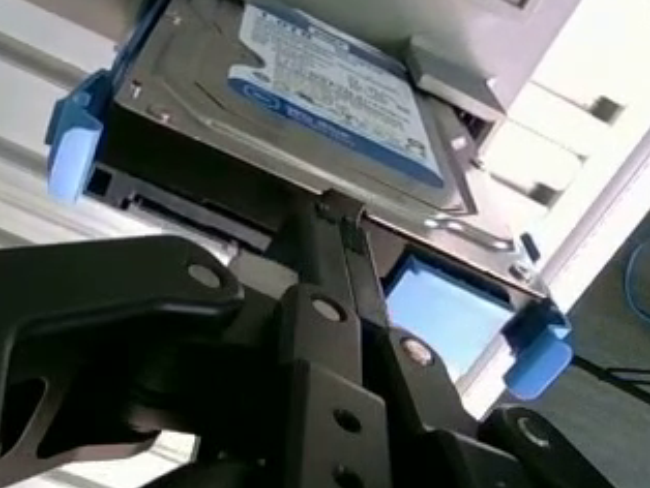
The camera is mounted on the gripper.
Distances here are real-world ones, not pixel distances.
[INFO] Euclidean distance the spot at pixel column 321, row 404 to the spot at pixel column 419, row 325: 3.5 in
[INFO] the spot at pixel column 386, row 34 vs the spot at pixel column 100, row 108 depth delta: 5.5 in
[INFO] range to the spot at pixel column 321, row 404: 3.6 in
